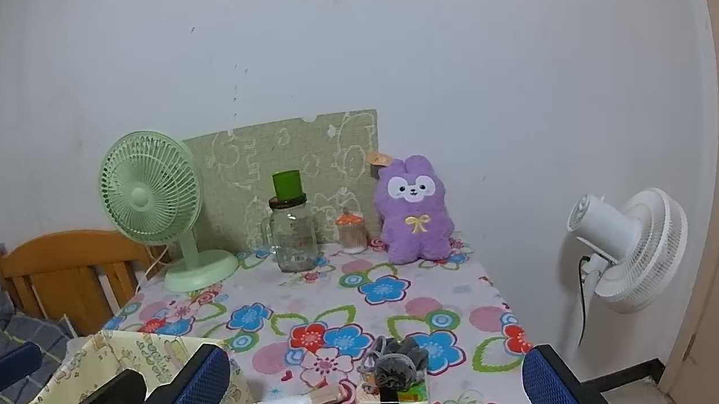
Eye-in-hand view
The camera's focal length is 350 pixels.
Query: Which side of the white floor fan needs a block so the purple plush can't slide sideways into it, right or left, from the camera's view?
Result: left
Query: Asked which side of the purple plush the white floor fan is on, which answer would be the truth, left or right?
Result: right
